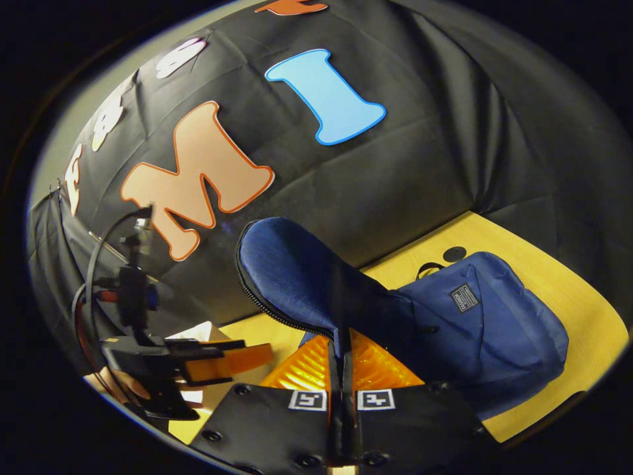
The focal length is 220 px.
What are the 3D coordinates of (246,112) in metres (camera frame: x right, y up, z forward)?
(-0.167, 0.317, 0.380)

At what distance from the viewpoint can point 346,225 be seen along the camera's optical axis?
1.670 ft

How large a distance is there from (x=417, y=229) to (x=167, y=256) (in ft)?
2.40

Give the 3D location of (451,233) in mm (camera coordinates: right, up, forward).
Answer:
(365, 14, 490)

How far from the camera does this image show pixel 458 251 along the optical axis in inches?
16.56

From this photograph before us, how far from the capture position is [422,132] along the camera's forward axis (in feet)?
1.27

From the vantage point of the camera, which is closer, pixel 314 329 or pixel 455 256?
pixel 314 329

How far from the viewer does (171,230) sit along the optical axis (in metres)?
0.47

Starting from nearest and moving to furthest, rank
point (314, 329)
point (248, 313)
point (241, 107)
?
point (314, 329)
point (241, 107)
point (248, 313)

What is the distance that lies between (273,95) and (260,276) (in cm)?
46.2

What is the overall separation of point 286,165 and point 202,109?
285mm

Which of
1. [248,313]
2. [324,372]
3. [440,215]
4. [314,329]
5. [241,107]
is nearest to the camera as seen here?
[324,372]

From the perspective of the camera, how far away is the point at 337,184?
1.508ft

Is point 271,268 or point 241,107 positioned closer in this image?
point 271,268

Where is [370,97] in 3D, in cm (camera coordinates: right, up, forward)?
(10.5, 35.4, 35.9)

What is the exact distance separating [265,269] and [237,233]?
0.41m

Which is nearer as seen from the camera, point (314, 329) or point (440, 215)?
point (314, 329)

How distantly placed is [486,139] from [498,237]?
0.30 meters

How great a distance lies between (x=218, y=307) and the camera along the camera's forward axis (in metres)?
0.65

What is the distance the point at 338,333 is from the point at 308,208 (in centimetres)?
40.0

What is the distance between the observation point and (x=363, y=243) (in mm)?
539

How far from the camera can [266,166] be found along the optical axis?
43.6cm

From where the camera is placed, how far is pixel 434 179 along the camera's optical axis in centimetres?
44.6
